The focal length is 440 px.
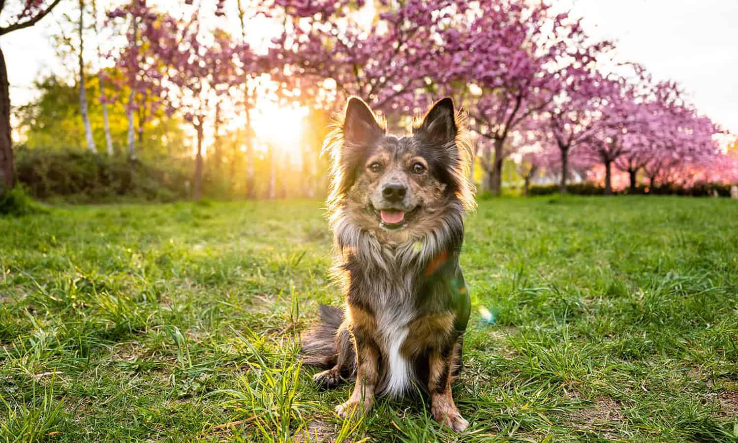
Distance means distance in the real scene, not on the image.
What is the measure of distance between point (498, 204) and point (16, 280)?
1490 cm

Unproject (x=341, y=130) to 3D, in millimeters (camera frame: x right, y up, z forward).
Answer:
(-188, 613, 2941)

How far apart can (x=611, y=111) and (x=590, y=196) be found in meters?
4.39

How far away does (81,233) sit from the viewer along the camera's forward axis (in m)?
7.15

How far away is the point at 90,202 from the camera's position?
1792 centimetres

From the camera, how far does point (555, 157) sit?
3488 centimetres

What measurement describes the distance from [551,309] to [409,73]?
11.1 meters

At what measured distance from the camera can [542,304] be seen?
389 cm

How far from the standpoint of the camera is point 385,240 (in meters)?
2.60

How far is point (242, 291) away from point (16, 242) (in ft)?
13.1

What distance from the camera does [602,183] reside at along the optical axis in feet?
129

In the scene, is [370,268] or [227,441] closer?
[227,441]

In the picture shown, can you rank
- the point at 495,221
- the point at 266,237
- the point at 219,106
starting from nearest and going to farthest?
the point at 266,237
the point at 495,221
the point at 219,106

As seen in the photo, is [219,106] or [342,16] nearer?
[342,16]

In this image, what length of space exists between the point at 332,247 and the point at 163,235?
5914mm

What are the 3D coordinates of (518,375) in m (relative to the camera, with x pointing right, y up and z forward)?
(0.96, -0.98, 2.79)

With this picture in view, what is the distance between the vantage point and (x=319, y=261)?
558 centimetres

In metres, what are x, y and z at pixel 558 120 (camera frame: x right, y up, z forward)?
(9.78, 5.21, 22.45)

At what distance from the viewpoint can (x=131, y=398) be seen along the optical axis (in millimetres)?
2422

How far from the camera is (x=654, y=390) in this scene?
2.57m

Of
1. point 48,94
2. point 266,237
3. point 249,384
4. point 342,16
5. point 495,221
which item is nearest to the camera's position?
point 249,384

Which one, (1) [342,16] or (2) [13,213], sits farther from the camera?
(1) [342,16]

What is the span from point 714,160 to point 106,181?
114ft
